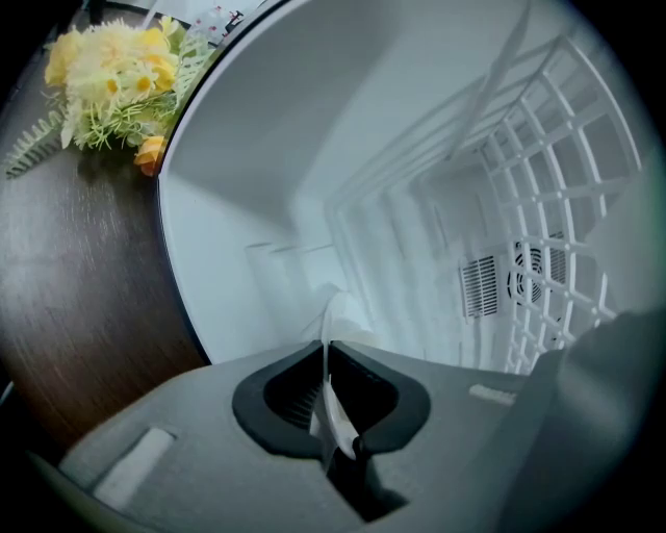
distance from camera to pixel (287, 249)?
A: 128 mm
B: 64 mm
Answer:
A
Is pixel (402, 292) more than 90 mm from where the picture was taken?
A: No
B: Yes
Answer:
B
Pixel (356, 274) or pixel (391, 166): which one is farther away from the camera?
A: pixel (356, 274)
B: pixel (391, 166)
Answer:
A
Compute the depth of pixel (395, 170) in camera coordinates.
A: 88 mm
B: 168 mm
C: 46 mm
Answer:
B
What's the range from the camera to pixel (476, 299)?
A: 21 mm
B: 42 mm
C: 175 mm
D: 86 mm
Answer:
C
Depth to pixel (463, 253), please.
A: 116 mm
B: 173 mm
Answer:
B
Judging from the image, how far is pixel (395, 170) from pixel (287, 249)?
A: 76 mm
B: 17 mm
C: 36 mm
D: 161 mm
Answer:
D
